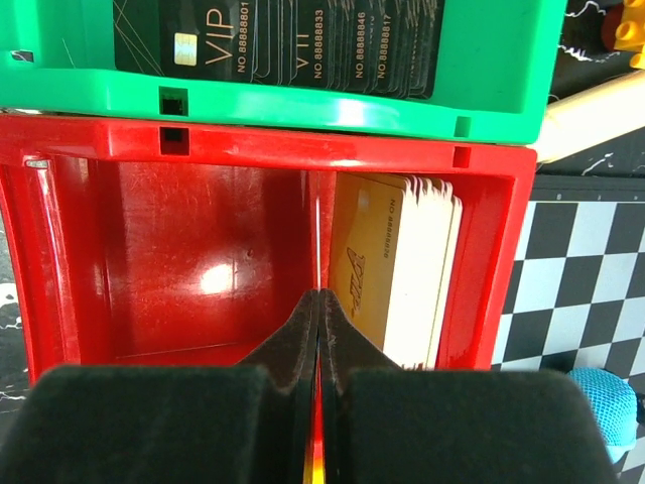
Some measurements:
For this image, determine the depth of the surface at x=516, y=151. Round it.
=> About 14 cm
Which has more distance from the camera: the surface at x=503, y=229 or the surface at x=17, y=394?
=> The surface at x=17, y=394
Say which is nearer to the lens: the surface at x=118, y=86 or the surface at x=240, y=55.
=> The surface at x=118, y=86
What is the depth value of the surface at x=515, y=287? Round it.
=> About 24 cm
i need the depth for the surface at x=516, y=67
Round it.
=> About 14 cm
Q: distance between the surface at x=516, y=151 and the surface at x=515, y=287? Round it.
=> About 13 cm
